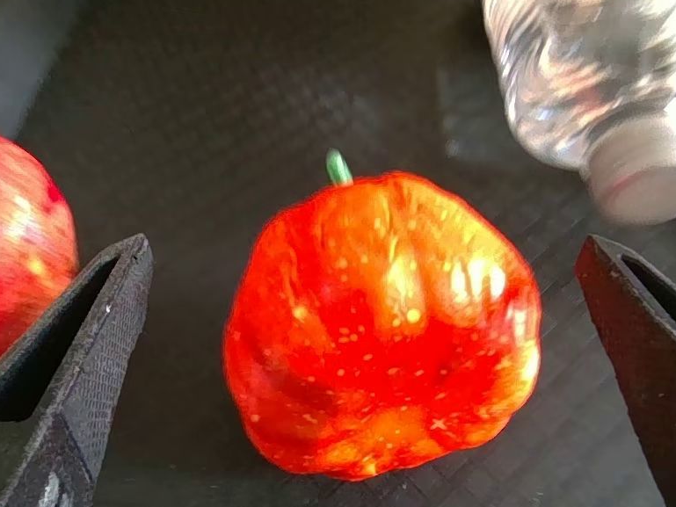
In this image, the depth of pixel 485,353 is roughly 11.2 centimetres.
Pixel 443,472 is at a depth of 16.5 centimetres.
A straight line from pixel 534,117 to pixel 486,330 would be 11.9 centimetres long.
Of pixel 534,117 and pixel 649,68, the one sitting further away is pixel 534,117.
